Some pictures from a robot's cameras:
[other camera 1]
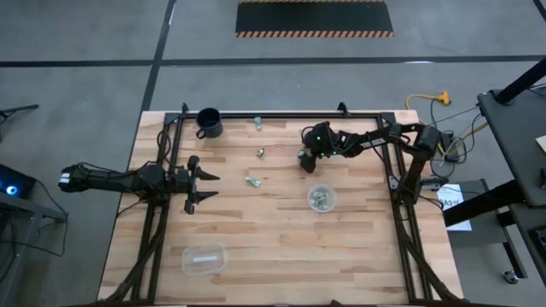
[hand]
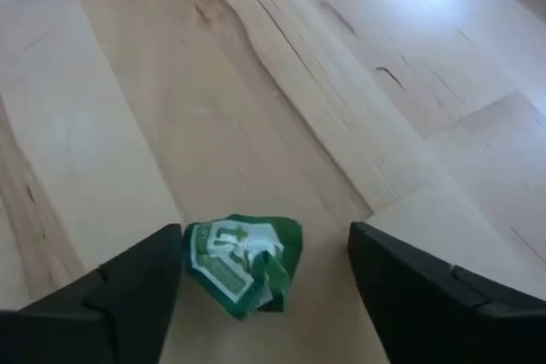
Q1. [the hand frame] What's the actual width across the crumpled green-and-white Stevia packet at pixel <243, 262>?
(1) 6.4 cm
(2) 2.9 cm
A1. 2

